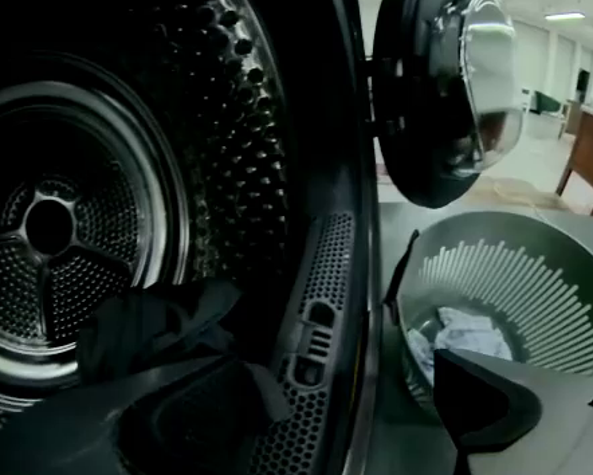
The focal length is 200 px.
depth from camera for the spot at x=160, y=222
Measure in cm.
42.3 cm
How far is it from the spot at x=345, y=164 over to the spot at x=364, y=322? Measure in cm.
17.6 cm
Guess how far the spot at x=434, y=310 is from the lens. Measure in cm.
39.3 cm
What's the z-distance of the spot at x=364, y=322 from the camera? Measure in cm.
18.8 cm
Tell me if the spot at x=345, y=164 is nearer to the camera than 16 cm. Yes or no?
No
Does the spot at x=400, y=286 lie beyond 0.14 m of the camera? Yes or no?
Yes
